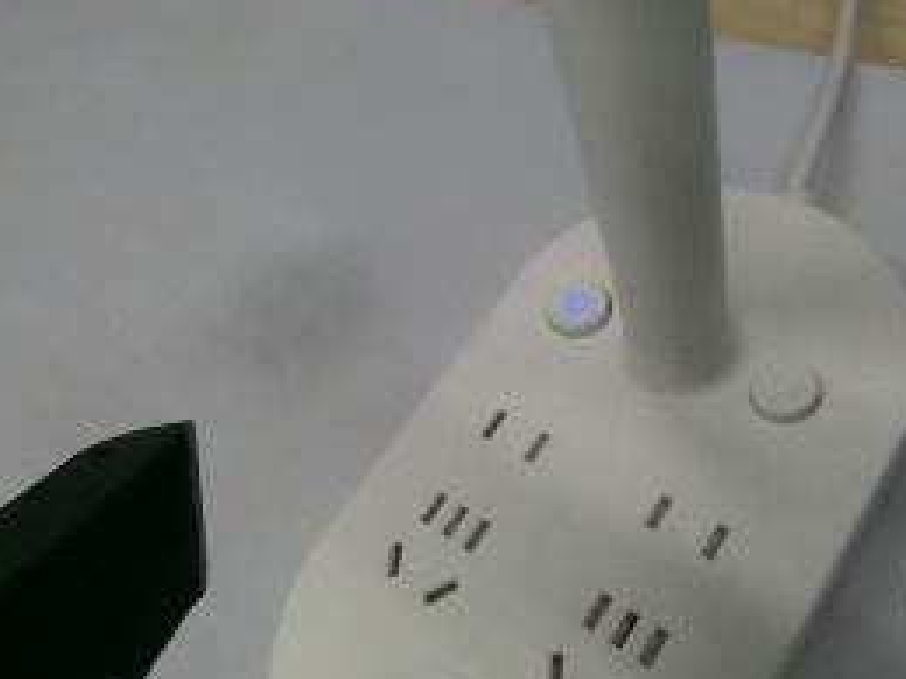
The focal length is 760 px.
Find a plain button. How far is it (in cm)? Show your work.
Position in the image: (785, 393)
Opposite edges: (750, 393), (820, 393)
Apparent span = 820 - 750 = 70 px
Real span: about 1.4 cm
Depth = focal length * real span / apparent span = 760 * 1.4 / 70 = 15.2 cm
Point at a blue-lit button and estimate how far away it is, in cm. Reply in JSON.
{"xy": [582, 302], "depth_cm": 18.5}
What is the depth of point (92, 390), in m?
0.271
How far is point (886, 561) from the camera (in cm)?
16.5
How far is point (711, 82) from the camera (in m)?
0.109
